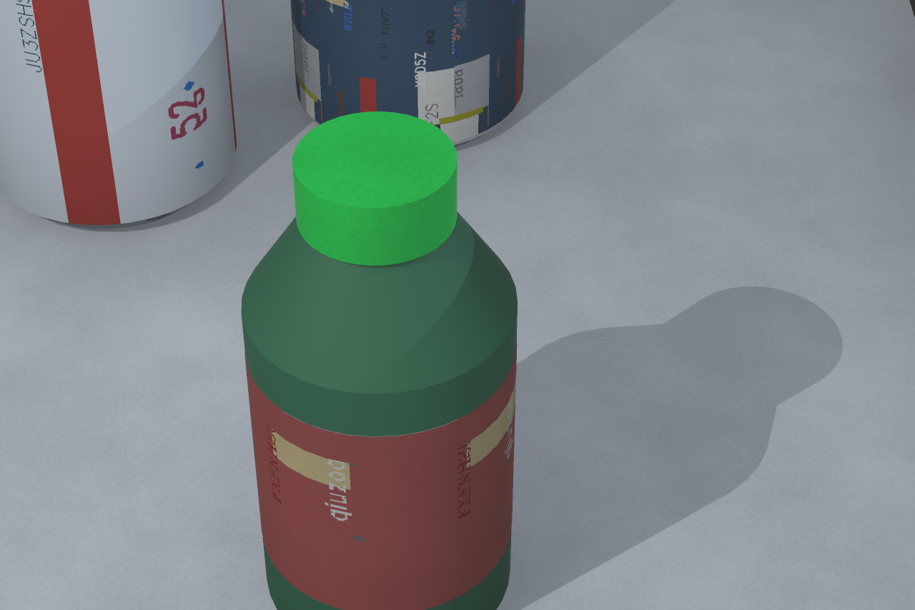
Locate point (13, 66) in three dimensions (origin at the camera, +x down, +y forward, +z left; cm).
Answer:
(-5.9, 47.3, 11.0)

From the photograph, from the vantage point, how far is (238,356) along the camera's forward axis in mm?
470

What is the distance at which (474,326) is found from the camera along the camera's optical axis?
0.353 meters

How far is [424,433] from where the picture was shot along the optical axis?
356 mm

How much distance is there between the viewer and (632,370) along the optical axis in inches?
18.34

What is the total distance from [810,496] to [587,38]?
198 millimetres

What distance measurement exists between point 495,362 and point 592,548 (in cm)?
7.9

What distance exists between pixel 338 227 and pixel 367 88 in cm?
18.5

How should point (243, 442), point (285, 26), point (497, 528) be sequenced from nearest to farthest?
1. point (497, 528)
2. point (243, 442)
3. point (285, 26)

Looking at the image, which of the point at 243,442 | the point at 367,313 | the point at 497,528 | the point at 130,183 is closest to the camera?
the point at 367,313

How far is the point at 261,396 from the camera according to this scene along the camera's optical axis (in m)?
0.365

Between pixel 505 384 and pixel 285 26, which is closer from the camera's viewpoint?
pixel 505 384

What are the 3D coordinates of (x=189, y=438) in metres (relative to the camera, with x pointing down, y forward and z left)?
(0.032, 0.447, 0.063)

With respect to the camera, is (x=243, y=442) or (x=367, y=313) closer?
(x=367, y=313)

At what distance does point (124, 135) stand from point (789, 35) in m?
0.215

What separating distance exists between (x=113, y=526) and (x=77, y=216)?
0.345 ft

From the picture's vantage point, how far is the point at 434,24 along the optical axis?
0.504 metres

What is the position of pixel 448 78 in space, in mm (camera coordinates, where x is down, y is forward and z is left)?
(-61, 516, 2)

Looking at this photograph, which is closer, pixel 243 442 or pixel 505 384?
pixel 505 384

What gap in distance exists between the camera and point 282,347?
1.156ft

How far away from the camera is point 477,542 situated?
1.263 ft

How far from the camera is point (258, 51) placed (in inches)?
22.64

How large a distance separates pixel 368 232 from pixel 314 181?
1.4 centimetres
